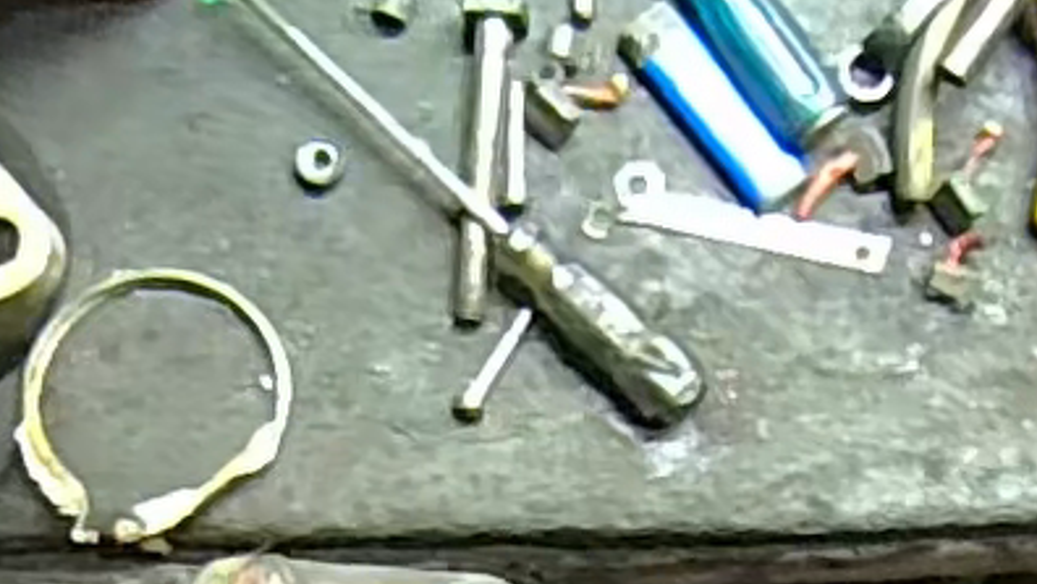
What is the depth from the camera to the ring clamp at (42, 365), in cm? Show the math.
Edges: (149, 267), (149, 550)
Physical span parallel to the image plane ≈ 9.4 cm
Span in pixels = 550 - 267 = 283 px
Focal length ≈ 1460 px
Depth = focal length * physical span / span in pixels = 1460 * 9.4 / 283 = 48.5 cm
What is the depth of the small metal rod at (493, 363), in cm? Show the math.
Edges: (524, 306), (460, 423)
Physical span parallel to the image plane ≈ 4.6 cm
Span in pixels = sqrt((524 - 460)^2 + (423 - 306)^2) = 133 px
Depth = focal length * physical span / span in pixels = 1460 * 4.6 / 133 = 50.5 cm
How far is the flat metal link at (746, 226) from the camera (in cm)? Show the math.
Edges: (613, 188), (891, 247)
Physical span parallel to the image plane ≈ 10.0 cm
Span in pixels = sqrt((891 - 613)^2 + (247 - 188)^2) = 284 px
Depth = focal length * physical span / span in pixels = 1460 * 10.0 / 284 = 51.4 cm
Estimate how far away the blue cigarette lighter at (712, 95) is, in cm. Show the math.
Edges: (635, 18), (787, 202)
Physical span parallel to the image plane ≈ 8.3 cm
Span in pixels = sqrt((787 - 635)^2 + (202 - 18)^2) = 239 px
Depth = focal length * physical span / span in pixels = 1460 * 8.3 / 239 = 50.7 cm
